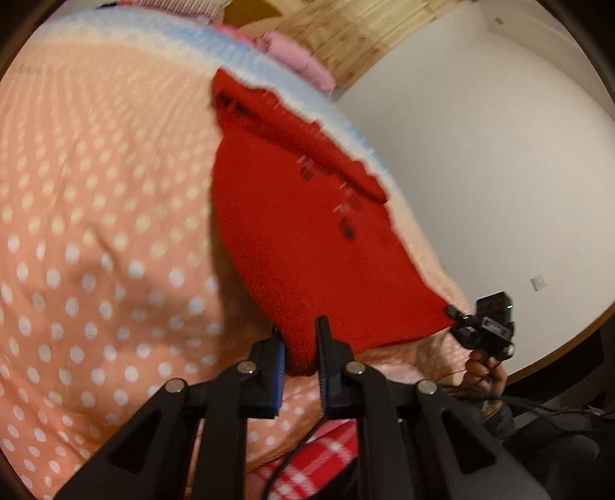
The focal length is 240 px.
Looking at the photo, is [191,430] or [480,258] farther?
[480,258]

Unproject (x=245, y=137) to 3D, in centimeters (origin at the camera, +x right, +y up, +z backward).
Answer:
(-6.3, 14.4, -23.9)

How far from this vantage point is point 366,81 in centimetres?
162.2

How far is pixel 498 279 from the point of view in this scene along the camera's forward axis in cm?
105.9

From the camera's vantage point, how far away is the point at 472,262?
119.1 cm

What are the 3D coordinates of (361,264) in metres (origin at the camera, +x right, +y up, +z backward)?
(0.069, -0.003, -0.261)

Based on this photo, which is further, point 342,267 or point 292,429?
point 342,267

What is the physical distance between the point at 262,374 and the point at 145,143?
19.0 cm

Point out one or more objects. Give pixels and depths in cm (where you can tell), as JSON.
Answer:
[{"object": "red knit", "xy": [307, 239], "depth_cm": 21.7}, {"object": "peach dotted blanket", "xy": [96, 230]}, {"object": "pale blue band", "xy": [230, 46]}]

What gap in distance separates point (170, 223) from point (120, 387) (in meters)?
0.113

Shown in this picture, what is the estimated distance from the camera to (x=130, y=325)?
0.112 metres

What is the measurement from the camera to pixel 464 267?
48.49 inches

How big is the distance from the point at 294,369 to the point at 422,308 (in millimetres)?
283

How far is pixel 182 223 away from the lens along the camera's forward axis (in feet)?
0.470

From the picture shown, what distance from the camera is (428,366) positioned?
0.399 m

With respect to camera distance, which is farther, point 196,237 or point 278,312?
point 196,237

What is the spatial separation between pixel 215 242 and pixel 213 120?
177 mm

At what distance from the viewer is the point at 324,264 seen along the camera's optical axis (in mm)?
217
